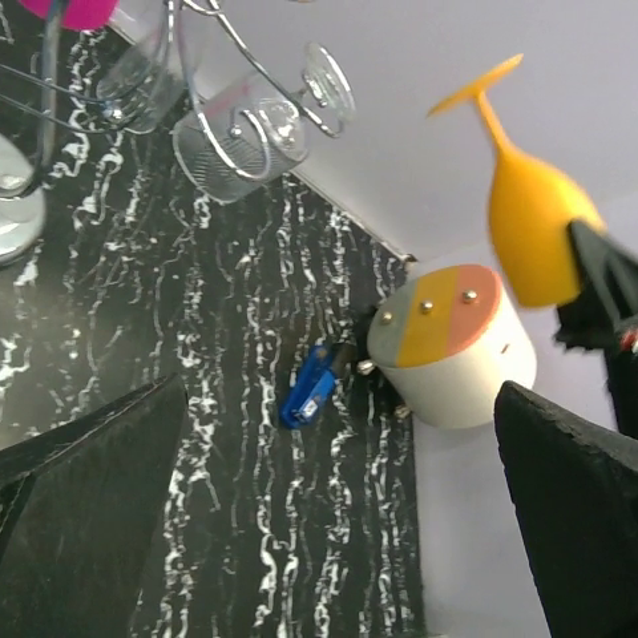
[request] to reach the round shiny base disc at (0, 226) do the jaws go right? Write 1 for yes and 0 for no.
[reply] 0
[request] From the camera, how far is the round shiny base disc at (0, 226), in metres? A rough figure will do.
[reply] 0.45 m.
